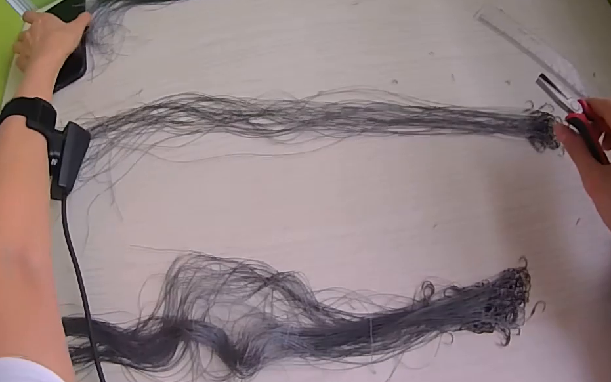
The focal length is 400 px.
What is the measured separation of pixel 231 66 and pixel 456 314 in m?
0.30

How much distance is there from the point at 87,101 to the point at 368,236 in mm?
326

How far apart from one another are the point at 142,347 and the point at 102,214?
129 millimetres

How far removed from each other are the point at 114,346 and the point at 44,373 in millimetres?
138

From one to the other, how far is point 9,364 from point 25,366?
0.01 metres

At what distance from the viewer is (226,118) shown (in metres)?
0.36

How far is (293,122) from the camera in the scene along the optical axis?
1.150ft

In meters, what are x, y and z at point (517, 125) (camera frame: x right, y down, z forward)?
(0.191, -0.061, 0.327)

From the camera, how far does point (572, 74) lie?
33.9 centimetres

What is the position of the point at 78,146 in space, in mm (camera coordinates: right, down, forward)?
(-212, -44, 334)

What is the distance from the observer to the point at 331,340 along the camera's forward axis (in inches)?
11.39

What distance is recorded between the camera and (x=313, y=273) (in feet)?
1.01

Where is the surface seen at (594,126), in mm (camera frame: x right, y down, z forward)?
(224, -54, 252)

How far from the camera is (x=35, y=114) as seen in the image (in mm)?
279

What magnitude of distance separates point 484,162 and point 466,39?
0.14 m

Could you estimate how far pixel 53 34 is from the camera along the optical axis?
1.119ft

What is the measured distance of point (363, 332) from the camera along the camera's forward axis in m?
0.29

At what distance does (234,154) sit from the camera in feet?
1.13
